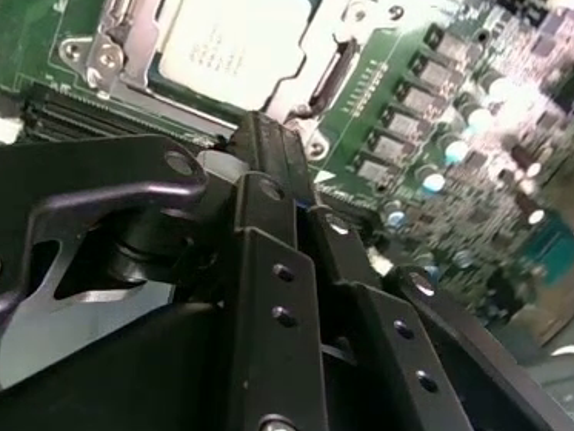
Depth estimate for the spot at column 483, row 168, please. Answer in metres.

Its depth is about 0.243 m.

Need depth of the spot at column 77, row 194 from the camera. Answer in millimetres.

Around 89 mm.

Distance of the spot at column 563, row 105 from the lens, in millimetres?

Approximately 224 mm.

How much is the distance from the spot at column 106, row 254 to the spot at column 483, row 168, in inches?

~6.9 in

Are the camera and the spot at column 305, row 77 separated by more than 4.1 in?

Yes.

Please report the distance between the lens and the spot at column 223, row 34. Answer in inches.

Roughly 7.6 in.

